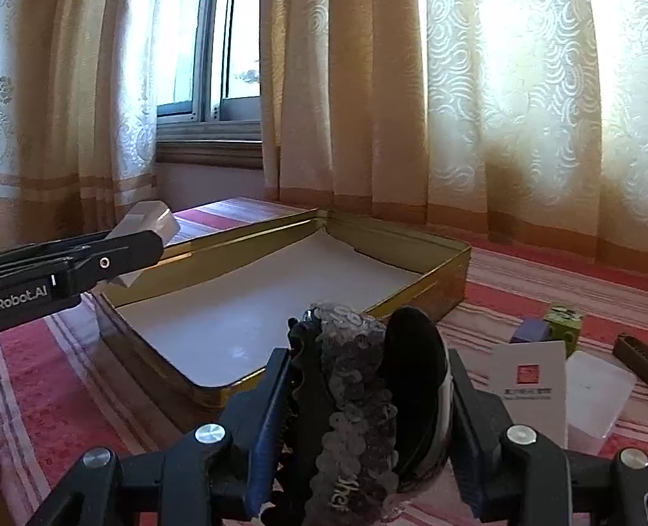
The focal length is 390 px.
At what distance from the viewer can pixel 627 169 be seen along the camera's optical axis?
38.4cm

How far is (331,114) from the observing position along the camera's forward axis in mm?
590

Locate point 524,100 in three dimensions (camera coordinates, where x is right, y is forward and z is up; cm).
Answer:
(26.7, 44.8, 22.2)

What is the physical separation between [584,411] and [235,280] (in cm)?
31.0

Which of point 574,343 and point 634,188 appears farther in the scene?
point 634,188

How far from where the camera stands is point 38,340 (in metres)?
0.262

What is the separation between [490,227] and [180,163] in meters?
0.763

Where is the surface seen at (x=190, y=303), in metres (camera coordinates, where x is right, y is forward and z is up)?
(-0.116, 0.325, -0.035)

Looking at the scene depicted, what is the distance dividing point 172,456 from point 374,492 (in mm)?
43

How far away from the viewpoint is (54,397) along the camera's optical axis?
0.203 metres

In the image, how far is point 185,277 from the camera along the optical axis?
348 mm

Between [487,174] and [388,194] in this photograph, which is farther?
[388,194]

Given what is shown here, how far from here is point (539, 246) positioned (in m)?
0.484

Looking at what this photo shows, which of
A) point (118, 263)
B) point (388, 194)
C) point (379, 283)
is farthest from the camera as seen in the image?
point (388, 194)

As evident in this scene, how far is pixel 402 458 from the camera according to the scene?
0.080 metres

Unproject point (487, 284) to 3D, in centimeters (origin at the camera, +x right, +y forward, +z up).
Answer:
(17.1, 38.8, -2.3)

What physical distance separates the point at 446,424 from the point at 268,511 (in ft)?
0.153

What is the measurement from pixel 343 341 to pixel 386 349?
0.011 metres

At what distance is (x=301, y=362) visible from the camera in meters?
0.102

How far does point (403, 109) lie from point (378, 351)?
497mm

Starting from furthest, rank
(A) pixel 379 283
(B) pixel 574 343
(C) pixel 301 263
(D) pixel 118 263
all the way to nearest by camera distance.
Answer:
(C) pixel 301 263, (A) pixel 379 283, (B) pixel 574 343, (D) pixel 118 263

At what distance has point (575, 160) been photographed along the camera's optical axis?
409 millimetres

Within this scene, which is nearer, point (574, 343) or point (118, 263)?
point (118, 263)
